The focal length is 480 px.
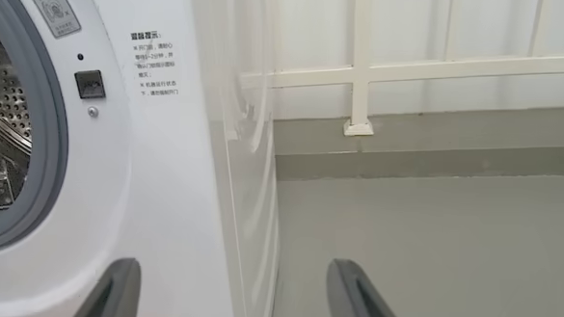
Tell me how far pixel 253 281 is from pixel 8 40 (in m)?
0.36

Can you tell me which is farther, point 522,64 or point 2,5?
point 522,64

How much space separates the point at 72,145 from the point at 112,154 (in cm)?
3.8

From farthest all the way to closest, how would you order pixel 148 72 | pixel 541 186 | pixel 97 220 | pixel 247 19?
1. pixel 541 186
2. pixel 247 19
3. pixel 97 220
4. pixel 148 72

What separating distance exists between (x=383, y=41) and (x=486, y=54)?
26.2cm

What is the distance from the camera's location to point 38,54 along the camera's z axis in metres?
0.38

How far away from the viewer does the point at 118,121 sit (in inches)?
15.52

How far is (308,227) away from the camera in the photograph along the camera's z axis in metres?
1.05

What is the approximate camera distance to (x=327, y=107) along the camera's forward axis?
1433 millimetres

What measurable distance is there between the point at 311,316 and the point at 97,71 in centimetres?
56.3

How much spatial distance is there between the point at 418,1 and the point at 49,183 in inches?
44.85

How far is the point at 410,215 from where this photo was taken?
1.08m

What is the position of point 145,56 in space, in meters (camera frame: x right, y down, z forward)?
(-0.103, -0.075, 0.354)

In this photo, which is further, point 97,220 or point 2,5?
point 97,220

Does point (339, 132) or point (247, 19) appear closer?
point (247, 19)

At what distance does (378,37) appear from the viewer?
1.36 m

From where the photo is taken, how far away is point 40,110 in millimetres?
390

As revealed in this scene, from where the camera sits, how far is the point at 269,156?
2.626ft

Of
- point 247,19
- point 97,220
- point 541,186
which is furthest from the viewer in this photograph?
point 541,186

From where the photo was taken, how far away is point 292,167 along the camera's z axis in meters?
1.27

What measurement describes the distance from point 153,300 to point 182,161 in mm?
157

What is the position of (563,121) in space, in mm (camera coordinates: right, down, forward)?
(703, -86, 1319)

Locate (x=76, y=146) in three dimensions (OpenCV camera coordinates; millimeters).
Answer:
(-184, -12, 408)
